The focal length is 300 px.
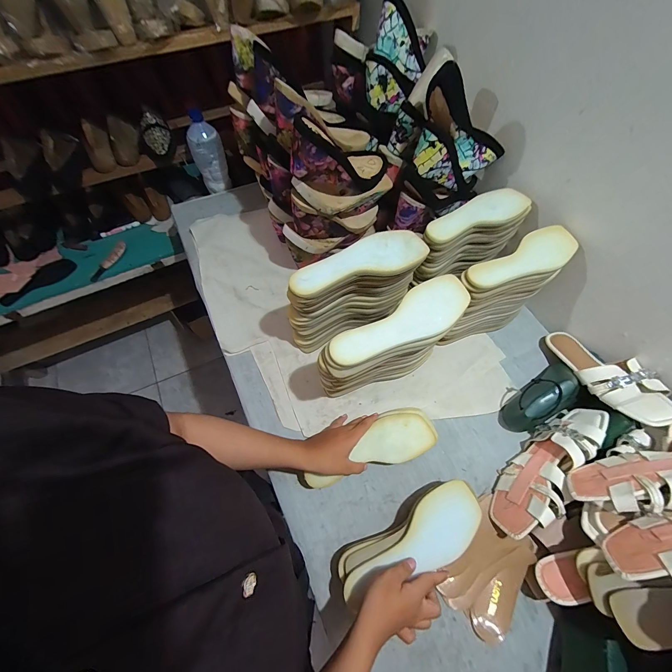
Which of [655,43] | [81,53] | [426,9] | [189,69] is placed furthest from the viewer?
[189,69]

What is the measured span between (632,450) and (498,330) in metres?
0.308

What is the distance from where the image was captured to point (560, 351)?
639mm

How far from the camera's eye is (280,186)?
61.3 cm

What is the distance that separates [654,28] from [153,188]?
1.122 m

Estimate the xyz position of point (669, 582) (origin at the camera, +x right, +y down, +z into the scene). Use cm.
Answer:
(40.2, 29.8, 36.7)

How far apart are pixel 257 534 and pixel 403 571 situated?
0.278 meters

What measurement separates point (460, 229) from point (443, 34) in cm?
45.7

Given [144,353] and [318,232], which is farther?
[144,353]

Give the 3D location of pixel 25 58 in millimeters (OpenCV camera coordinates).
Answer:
(-542, -485, 531)

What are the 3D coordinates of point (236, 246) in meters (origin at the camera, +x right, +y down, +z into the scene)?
(-0.250, -0.225, 0.766)

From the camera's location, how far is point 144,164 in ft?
2.626

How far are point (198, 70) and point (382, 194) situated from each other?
550mm

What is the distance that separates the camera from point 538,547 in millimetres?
487

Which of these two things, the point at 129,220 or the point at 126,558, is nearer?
the point at 126,558

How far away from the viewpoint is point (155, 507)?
0.212 meters

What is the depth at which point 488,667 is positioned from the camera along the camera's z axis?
43.9cm

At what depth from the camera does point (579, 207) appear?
21.51 inches

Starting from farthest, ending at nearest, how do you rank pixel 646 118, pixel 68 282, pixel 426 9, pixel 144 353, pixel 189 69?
pixel 144 353
pixel 68 282
pixel 189 69
pixel 426 9
pixel 646 118

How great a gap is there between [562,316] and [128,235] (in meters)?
1.197

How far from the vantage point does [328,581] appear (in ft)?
1.556

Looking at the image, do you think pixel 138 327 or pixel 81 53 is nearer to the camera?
pixel 81 53

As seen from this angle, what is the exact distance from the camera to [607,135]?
1.565 ft
